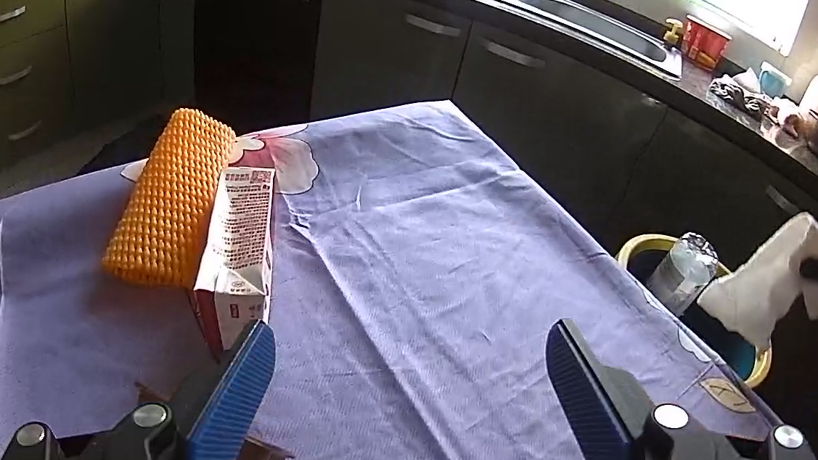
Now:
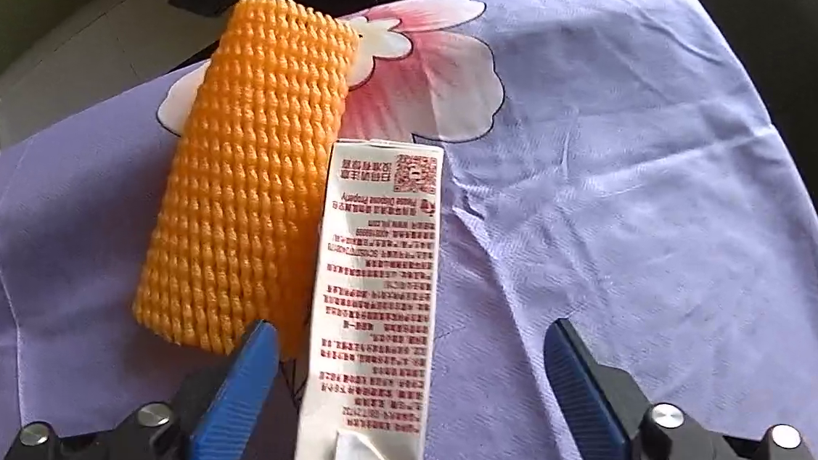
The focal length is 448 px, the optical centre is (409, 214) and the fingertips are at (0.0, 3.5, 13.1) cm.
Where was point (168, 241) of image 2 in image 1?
[130, 230]
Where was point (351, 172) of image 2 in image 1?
[230, 178]
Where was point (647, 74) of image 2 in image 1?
[414, 153]
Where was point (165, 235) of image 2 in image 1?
[128, 227]
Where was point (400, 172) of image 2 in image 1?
[253, 175]
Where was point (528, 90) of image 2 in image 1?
[334, 167]
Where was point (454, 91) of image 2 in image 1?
[289, 168]
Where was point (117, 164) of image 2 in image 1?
[96, 196]
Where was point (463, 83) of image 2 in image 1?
[294, 163]
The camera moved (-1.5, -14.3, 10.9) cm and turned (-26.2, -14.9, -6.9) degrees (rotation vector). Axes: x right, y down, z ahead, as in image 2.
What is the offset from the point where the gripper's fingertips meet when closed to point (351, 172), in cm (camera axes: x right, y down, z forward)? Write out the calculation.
In image 1: (230, 178)
Lens distortion: small
With the camera's turn undone = (230, 178) rotated by (26.2, 14.9, 6.9) degrees = (358, -60)
Shift in y = -60 - 172 = -232 px
Pixels from centre = -60 - 214 = -274 px
Depth = (focal length · move down - pixels from centre · move ahead) / shift = (448 · (-14.3) - (-274) · 10.9) / (-232) = (-6406.4 - (-2986.6)) / (-232) = -3419.8 / (-232) = 14.7 cm
Right of the camera = (x - centre x) · depth / focal length = (351 - 409) · 14.7 / 448 = -1.9 cm
Down from the camera = (y - centre y) · depth / focal length = (172 - 214) · 14.7 / 448 = -1.4 cm
Offset = (right, down, depth) - fingertips = (-1.9, -1.4, 14.7) - (0.0, 3.5, 13.1) = (-1.9, -4.9, 1.6) cm
Is that point where the fingertips would close? no
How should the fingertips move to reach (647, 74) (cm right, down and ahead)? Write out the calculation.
In image 1: (414, 153)
Lens distortion: too large to triangulate
Estimated depth ≈ 22.5 cm
Right of the camera ≈ 13.9 cm
Down from the camera ≈ -8.2 cm
Offset = (right, down, depth) - fingertips = (13.9, -8.2, 22.5) - (0.0, 3.5, 13.1) = (13.9, -11.7, 9.4) cm
Is that point where the fingertips would close? no
